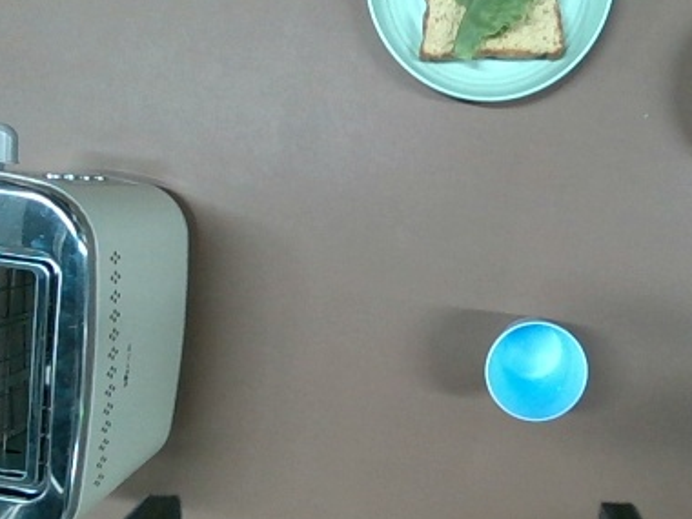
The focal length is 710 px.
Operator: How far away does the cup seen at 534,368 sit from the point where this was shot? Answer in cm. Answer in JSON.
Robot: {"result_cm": 58.3}
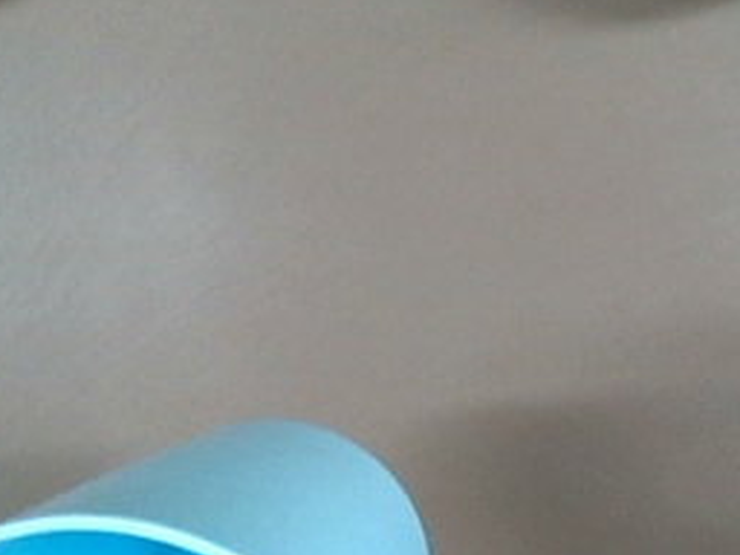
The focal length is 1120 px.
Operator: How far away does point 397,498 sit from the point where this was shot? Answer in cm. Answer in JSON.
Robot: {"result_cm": 18.8}
